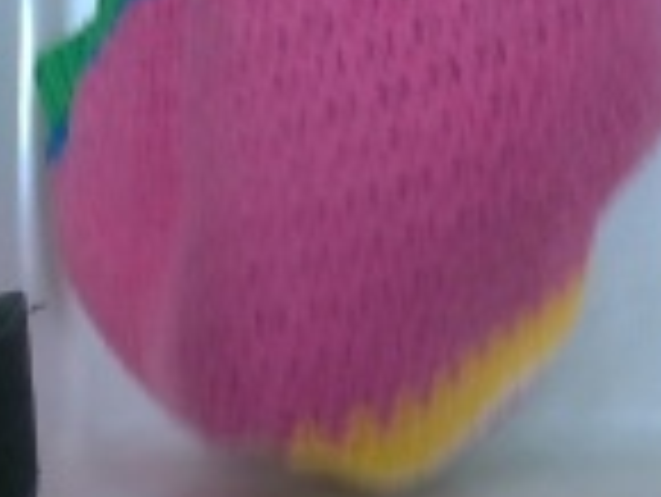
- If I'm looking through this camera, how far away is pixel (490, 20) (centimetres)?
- Close to 14.3 cm.
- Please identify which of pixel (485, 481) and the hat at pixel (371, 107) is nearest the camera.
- The hat at pixel (371, 107) is the nearer one.
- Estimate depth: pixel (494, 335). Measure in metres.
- Approximately 0.156 m.
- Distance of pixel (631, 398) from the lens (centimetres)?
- Roughly 20.7 cm from the viewpoint.
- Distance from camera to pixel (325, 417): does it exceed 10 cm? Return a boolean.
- True
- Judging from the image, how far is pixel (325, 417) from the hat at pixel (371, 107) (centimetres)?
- It's about 4.9 cm.
